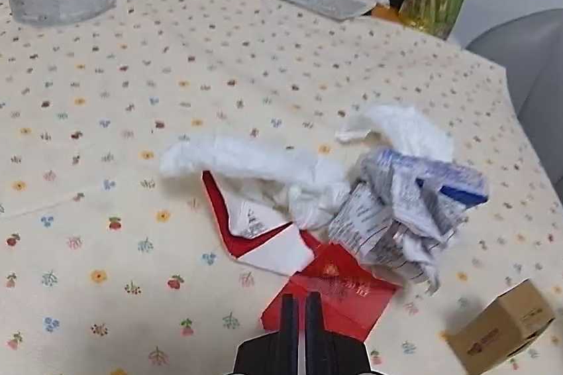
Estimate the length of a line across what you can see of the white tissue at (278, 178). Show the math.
True size ≈ 9.0 cm
Edge pixels: (180, 141), (341, 203)
Size in pixels = √((341 − 180)² + (203 − 141)²) = 173 px
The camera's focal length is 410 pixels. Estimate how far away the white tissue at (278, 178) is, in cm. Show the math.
Distance from the camera = focal length × true size / size in pixels = 410 × 9.0 / 173 = 21.3 cm
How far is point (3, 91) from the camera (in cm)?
23.9
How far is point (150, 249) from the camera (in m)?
0.190
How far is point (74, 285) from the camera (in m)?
0.165
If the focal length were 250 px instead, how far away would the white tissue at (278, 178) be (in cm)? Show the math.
Distance from the camera = focal length × true size / size in pixels = 250 × 9.0 / 173 = 13.0 cm
